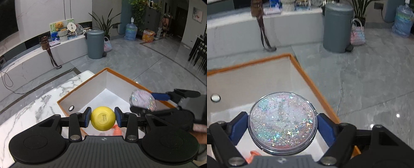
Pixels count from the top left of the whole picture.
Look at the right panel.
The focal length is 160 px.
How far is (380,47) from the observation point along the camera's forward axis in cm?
149.6

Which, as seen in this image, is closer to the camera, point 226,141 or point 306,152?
point 226,141

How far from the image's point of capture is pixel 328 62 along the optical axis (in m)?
1.233

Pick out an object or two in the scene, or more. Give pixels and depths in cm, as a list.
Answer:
- glitter disc [282, 123]: 12.7 cm

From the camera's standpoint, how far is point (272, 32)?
1273 mm

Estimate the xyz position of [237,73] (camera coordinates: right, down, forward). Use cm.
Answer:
(-14.2, -2.0, 28.4)

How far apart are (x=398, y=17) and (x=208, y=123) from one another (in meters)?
2.236

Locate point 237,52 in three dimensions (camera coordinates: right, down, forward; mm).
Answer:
(-643, -281, 1276)

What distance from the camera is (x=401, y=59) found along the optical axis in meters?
1.345

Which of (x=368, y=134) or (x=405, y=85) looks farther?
(x=405, y=85)

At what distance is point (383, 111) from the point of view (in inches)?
34.33

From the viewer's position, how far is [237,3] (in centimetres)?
126.7

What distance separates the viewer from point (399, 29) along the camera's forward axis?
1.788 m

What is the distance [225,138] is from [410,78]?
1.381 m

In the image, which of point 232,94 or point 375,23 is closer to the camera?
point 232,94

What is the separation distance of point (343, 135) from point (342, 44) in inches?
51.10

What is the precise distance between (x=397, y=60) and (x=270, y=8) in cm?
129.5

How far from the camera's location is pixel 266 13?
47.70 inches
